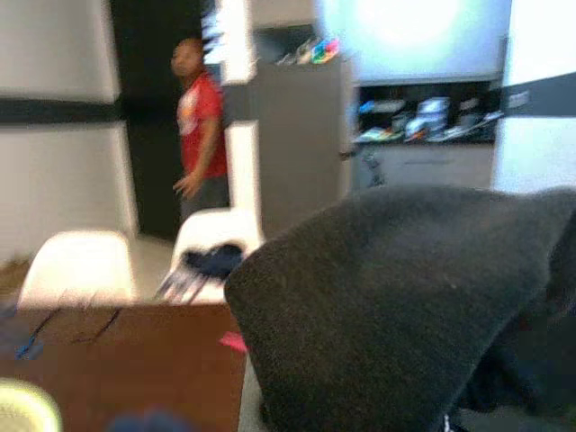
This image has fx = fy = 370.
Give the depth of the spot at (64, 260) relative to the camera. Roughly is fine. Approximately 0.99 metres.
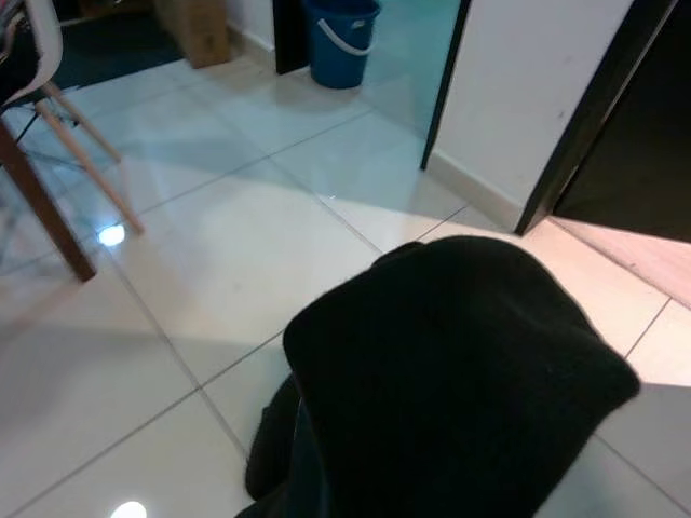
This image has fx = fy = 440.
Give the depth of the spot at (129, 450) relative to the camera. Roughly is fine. Approximately 0.84 metres.
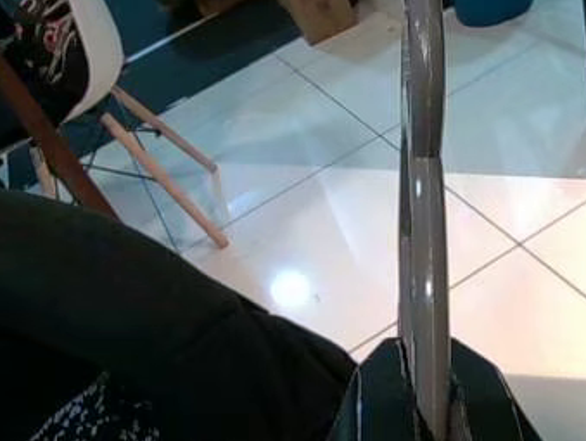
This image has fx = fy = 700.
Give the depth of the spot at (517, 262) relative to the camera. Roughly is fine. Approximately 1.24 metres.
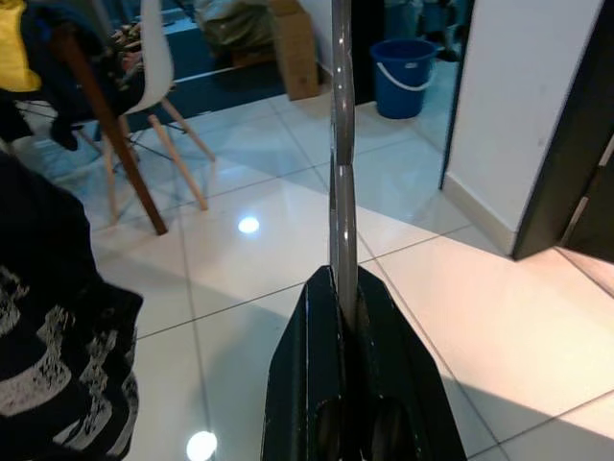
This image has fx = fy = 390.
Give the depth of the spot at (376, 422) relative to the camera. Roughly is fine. Approximately 0.07 metres.
